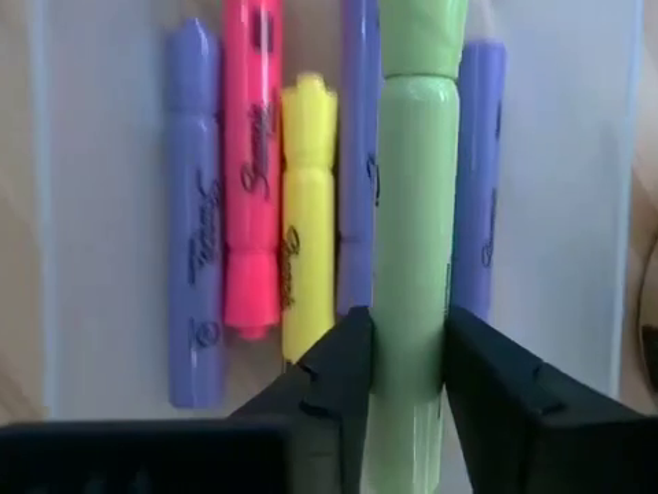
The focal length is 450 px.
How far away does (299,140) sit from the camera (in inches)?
5.44

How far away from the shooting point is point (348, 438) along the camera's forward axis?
2.60 inches

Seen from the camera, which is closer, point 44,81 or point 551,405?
point 551,405

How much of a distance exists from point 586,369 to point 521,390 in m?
0.128

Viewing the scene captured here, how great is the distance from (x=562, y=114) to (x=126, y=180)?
0.511 ft

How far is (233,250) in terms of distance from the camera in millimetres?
141

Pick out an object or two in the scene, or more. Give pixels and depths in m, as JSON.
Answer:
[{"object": "light green marker", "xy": [414, 206], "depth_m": 0.085}]

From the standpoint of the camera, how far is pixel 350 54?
0.138m

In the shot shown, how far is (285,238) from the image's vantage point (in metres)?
0.143

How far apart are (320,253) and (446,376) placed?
0.061 metres

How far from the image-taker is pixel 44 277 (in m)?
0.155

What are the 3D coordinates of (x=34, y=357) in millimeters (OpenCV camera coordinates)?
(-98, 37, 157)

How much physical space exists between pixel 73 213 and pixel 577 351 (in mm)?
188

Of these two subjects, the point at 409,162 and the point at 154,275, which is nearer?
the point at 409,162

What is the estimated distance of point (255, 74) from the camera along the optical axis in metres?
0.137

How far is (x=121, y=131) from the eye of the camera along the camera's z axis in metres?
0.153

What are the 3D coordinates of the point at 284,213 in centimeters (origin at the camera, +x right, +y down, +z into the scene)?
(-1.4, -1.1, 14.3)

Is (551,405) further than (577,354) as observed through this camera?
No
